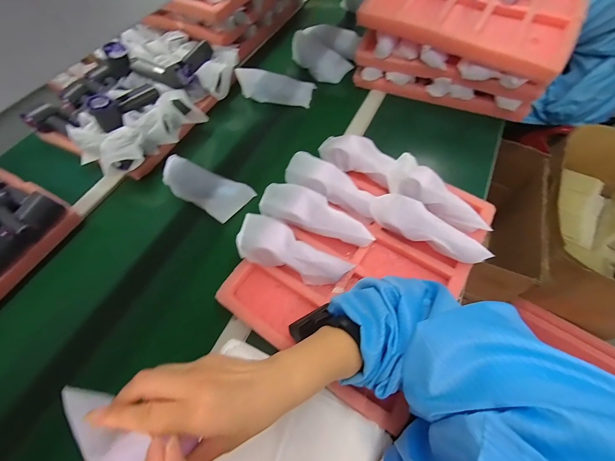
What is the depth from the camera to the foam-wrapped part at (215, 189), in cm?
57.8
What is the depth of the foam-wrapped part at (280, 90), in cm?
74.0
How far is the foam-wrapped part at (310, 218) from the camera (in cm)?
48.7
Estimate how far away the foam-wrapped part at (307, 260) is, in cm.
46.5
